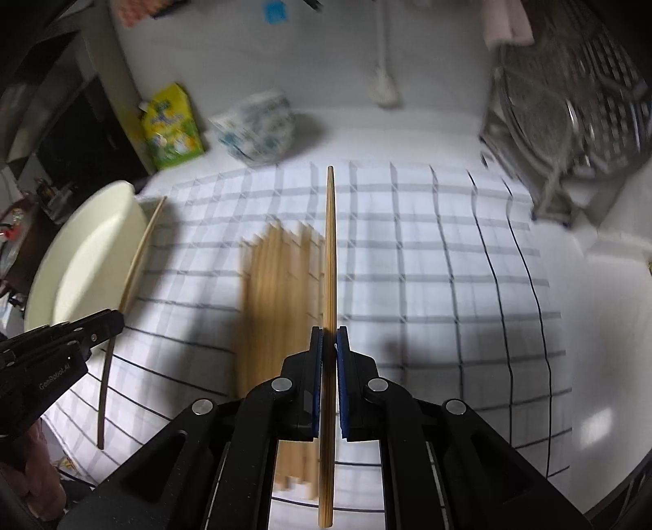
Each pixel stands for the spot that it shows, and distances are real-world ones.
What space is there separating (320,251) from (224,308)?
0.354 feet

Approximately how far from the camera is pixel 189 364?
0.195 m

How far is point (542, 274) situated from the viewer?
0.194m

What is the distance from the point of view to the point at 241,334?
20.6 cm

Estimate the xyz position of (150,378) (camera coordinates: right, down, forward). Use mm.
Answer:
(-175, 99, 189)

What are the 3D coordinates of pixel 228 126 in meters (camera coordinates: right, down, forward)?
(-0.131, -0.202, 0.271)

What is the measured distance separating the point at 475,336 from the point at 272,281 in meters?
0.187

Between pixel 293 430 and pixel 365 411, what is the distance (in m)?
0.022

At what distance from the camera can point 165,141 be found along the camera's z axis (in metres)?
0.382

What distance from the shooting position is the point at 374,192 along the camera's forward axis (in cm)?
27.2

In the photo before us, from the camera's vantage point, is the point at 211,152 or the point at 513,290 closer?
the point at 513,290

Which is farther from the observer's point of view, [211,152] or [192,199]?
[211,152]

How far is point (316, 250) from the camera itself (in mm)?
245

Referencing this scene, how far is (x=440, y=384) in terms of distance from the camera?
6.48 inches

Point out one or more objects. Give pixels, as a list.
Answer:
- basin (90,261)

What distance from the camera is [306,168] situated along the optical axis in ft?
0.940

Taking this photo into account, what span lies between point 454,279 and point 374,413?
181 millimetres

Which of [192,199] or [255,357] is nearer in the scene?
[255,357]
